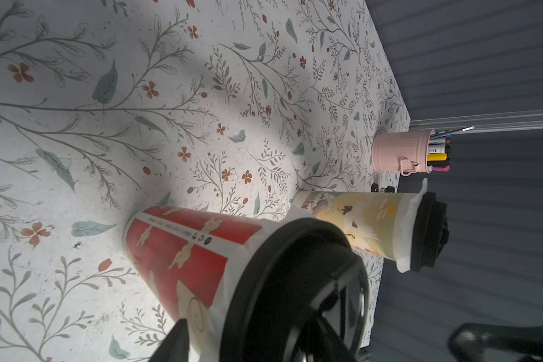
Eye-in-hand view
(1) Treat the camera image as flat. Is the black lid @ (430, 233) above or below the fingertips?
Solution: above
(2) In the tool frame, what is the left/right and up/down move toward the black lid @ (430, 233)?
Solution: 19.5 centimeters to the right, 5.9 centimeters down
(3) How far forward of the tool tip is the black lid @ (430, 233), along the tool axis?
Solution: 14.6 centimeters
